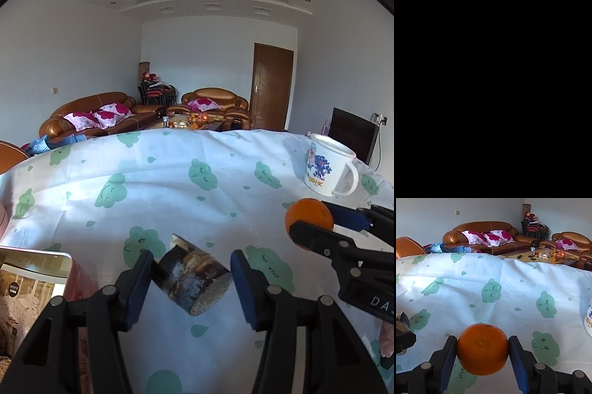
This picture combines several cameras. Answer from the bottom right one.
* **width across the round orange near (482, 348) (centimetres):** 4
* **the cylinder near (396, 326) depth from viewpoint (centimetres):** 14
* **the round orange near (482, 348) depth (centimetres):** 10
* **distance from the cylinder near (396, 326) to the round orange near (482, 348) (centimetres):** 11
